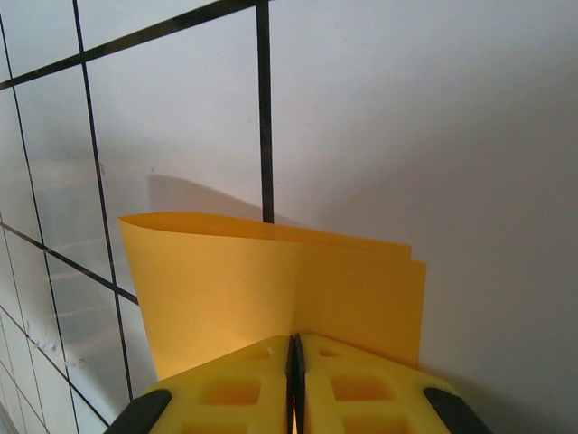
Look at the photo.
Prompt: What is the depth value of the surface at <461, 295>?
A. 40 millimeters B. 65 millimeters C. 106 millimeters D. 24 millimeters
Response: B

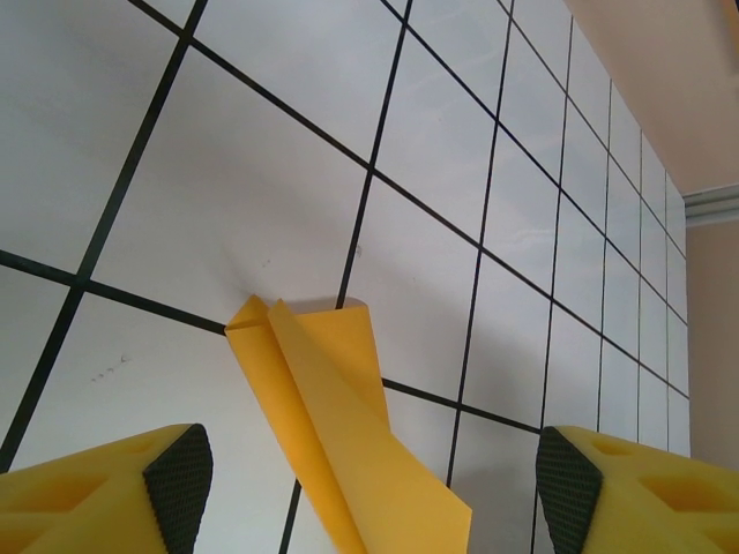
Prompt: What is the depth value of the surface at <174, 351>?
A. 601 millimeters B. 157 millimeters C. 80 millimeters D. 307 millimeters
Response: B

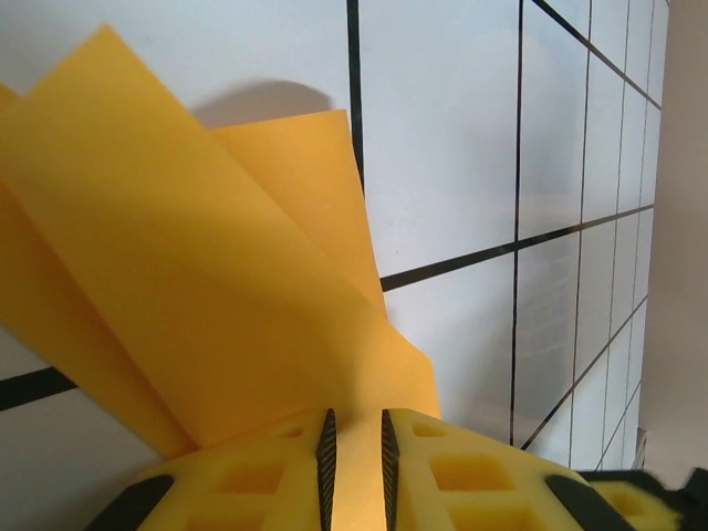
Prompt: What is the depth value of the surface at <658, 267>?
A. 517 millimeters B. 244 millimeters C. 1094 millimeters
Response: A

